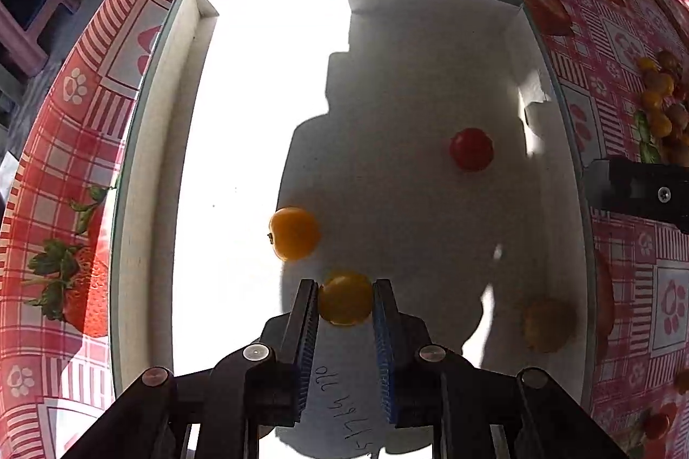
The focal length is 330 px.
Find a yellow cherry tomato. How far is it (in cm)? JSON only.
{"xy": [345, 298], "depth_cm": 11.6}
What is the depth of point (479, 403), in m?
0.06
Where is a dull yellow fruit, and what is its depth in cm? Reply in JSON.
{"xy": [548, 324], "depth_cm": 12.8}
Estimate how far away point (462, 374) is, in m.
0.07
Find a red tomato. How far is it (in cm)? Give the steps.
Location: (472, 150)
Edges: (460, 130), (484, 169)
Span in the image = √((484 − 460)² + (169 − 130)²) = 46 px
Real span ≈ 2.2 cm
Depth = focal length × real span / span in the image = 330 × 2.2 / 46 = 15.8 cm
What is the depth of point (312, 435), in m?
0.12
